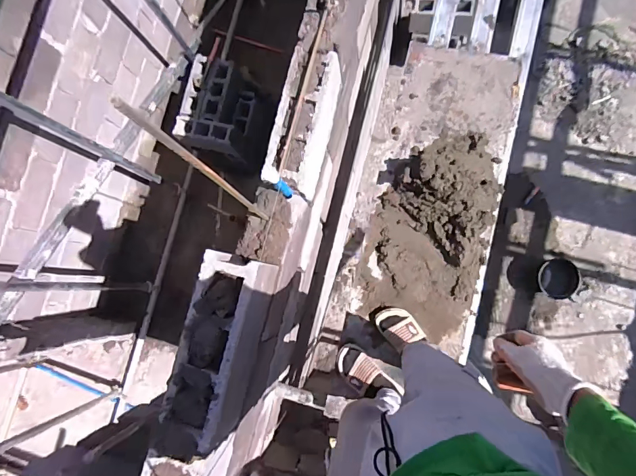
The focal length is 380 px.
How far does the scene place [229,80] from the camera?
2.200 metres

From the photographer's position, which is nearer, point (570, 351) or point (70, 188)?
point (70, 188)

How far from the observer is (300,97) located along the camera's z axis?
1033 mm

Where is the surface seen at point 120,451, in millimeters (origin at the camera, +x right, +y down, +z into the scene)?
(-714, 772, 1380)

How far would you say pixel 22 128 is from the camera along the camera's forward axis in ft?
5.958

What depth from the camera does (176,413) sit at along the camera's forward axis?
2.525 feet

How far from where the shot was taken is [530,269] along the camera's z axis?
247.9 centimetres

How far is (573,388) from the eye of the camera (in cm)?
48.2

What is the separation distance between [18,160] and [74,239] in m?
0.593

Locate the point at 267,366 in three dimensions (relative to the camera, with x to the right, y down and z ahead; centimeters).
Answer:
(-14.7, 37.3, 110.9)

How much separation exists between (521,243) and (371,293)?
1692mm

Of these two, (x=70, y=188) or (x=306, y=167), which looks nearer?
(x=306, y=167)

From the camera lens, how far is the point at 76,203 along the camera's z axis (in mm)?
1976

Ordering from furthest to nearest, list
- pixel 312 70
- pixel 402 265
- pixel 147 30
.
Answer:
1. pixel 147 30
2. pixel 402 265
3. pixel 312 70

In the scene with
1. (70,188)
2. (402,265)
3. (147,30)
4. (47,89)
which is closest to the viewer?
(402,265)

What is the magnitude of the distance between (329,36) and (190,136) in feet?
4.658

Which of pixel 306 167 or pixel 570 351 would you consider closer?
pixel 306 167

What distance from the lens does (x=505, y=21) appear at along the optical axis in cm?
130.6

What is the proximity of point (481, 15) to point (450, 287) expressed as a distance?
944 millimetres

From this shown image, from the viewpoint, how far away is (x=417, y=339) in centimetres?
119.9

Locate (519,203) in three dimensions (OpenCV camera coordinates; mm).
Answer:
(1339, -232, 2538)

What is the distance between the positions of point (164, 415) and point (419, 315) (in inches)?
32.28

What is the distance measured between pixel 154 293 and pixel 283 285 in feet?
6.416
